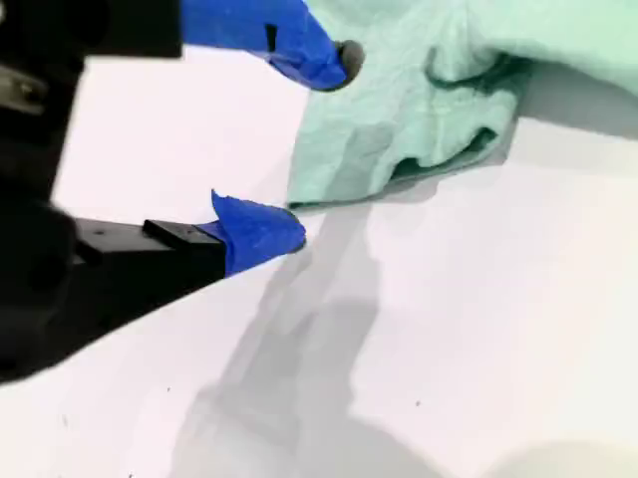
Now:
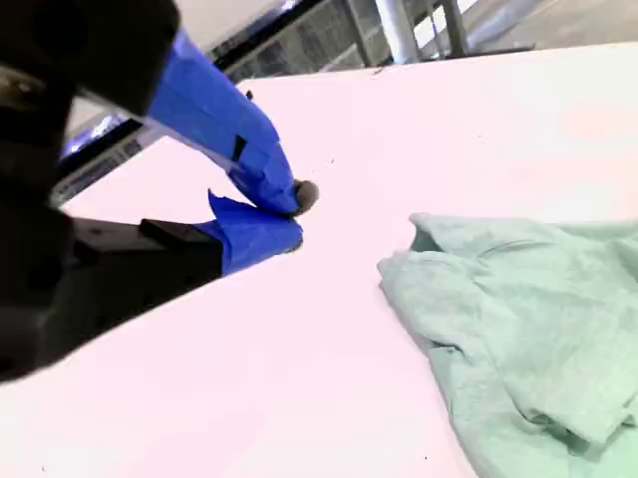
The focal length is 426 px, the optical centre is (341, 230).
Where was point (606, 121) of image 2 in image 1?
out of view
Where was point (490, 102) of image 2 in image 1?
out of view
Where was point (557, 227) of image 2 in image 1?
out of view
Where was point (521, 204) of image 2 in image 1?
out of view
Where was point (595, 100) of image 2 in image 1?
out of view
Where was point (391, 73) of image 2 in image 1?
out of view
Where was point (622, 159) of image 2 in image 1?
out of view
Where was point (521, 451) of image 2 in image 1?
out of view
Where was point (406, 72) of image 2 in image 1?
out of view
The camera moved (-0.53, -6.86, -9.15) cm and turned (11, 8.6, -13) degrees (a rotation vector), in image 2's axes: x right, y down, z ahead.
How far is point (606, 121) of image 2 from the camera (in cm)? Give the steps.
Same point in image 1: out of view, so can't triangulate
Depth ~ 27.1 cm
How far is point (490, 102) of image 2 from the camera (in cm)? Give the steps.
Same point in image 1: out of view, so can't triangulate
Depth ~ 34.6 cm
